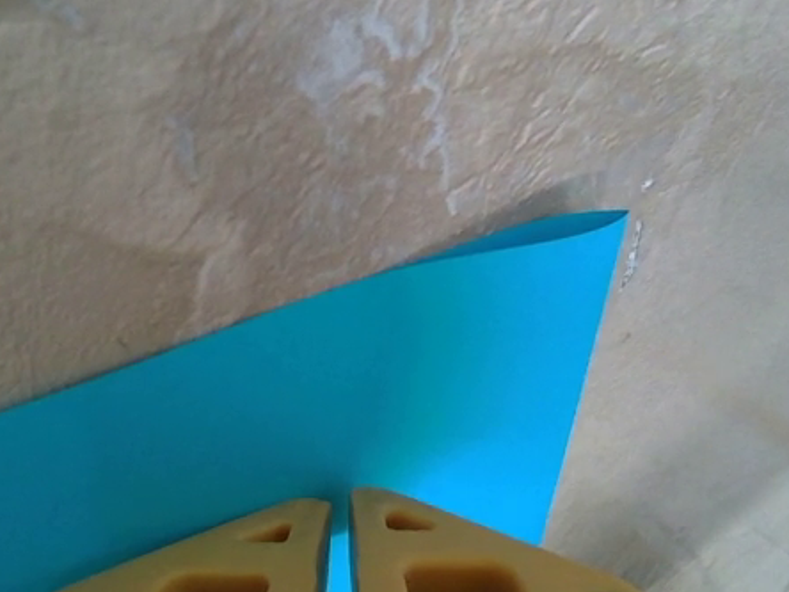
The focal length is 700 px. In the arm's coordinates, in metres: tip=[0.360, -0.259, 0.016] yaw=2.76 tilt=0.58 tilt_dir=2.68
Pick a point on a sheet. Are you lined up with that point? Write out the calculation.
Sheet: pixel (368, 377)
Going straight down, the gripper lands at: (331, 518)
Error right in the image ~ 0.004 m
Error up in the image ~ 0.023 m
Image right, in the arm's axes = (cos(yaw), sin(yaw)) = (cos(2.76), sin(2.76)) = (-0.928, 0.372)
Image up, in the arm's axes = (-sin(yaw), cos(yaw)) = (-0.372, -0.928)
Move = error right * image right + error up * image up = 0.004 * (-0.928, 0.372) + 0.023 * (-0.372, -0.928) = (-0.012, -0.020) m
New position = tip + move = (0.360, -0.259) + (-0.012, -0.020) = (0.348, -0.279) m
Distance to move = sqrt((-0.012)**2 + (-0.020)**2) = 0.023 m
Lined up (within 0.02 m)? 0.023 >= 0.02, so no
